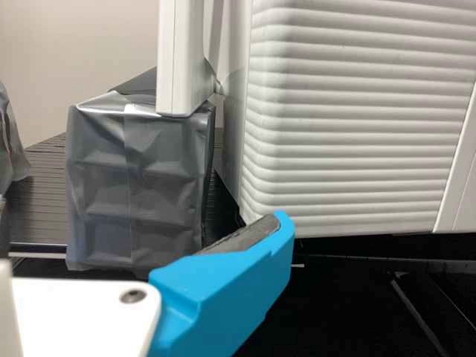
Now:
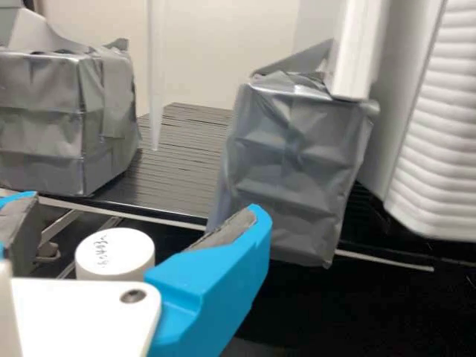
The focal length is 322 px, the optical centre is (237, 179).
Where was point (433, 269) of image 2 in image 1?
[303, 265]
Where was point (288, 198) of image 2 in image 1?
[143, 217]
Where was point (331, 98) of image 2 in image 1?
[160, 115]
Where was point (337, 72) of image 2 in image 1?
[157, 91]
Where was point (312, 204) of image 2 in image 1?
[167, 219]
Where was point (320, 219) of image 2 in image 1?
[179, 233]
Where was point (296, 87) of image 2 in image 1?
[127, 106]
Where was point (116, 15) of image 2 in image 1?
[17, 35]
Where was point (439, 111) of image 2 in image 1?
[256, 122]
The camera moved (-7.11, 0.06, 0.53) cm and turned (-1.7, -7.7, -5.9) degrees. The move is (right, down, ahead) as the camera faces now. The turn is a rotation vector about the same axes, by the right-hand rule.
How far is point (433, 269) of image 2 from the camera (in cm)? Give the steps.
Match in image 1: (303, 265)
Lens distortion: small
Corrected for the turn = (303, 265) rotated by (1.7, 7.7, 5.9) degrees = (340, 266)
Parallax in x = 340 - 433 = -93 px
Pixels from centre = 340 - 237 = 103 px
Depth = (focal length · move right - pixels from centre · move ahead) / parallax = (322 · (-7.11) - 103 · 0.53) / (-93) = (-2289.42 - 54.59) / (-93) = -2344.01 / (-93) = 25.2 cm
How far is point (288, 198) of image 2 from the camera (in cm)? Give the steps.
Match in image 1: (143, 217)
Lens distortion: small
Corrected for the turn = (143, 217) rotated by (1.7, 7.7, 5.9) degrees = (186, 199)
Parallax in x = 186 - 288 = -102 px
Pixels from centre = 186 - 237 = -51 px
Depth = (focal length · move right - pixels from centre · move ahead) / parallax = (322 · (-7.11) - (-51) · 0.53) / (-102) = (-2289.42 - (-27.03)) / (-102) = -2262.39 / (-102) = 22.2 cm
